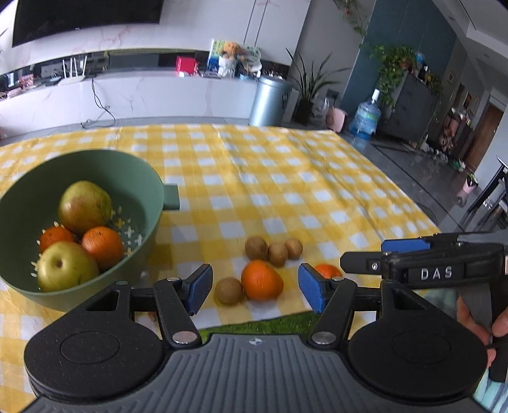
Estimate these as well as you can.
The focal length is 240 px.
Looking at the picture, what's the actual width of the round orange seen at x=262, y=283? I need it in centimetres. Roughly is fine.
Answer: 4 centimetres
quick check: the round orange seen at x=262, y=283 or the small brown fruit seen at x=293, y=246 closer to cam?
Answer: the round orange
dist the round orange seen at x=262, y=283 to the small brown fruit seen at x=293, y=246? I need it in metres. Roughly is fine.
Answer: 0.09 metres
